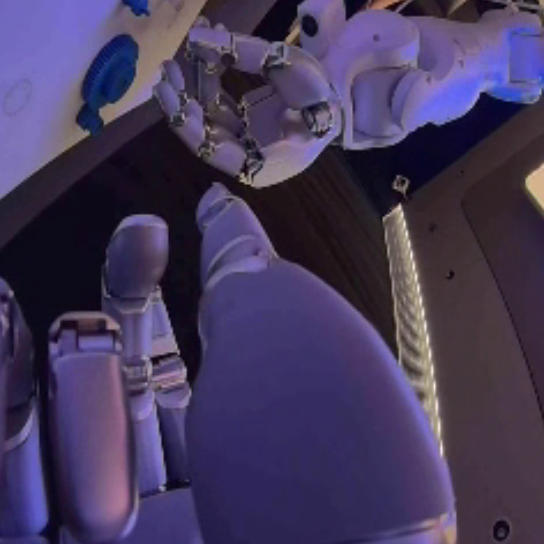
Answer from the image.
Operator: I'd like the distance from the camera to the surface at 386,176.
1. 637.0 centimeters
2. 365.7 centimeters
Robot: 2.
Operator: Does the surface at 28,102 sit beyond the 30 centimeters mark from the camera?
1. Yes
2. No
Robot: 2.
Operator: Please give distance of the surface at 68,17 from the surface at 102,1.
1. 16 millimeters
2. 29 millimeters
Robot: 2.
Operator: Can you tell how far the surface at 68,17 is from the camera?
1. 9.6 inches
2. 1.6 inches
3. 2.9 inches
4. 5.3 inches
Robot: 4.
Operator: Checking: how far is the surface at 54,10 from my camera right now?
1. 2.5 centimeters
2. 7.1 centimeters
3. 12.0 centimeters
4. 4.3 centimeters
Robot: 3.
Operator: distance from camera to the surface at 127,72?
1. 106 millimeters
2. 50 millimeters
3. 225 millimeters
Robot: 3.
